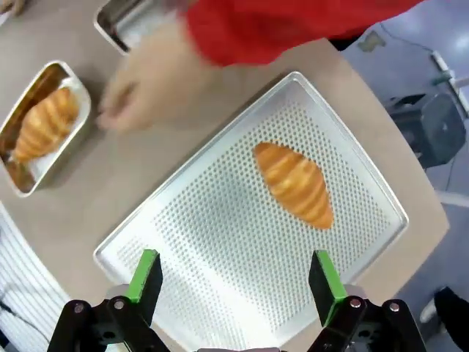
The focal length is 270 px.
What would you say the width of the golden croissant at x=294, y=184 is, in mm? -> 70 mm
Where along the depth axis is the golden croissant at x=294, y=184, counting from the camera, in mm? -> 321 mm
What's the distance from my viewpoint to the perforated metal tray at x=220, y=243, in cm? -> 36.7 cm
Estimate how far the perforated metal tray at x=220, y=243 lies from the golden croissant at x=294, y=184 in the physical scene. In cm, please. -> 13.3 cm
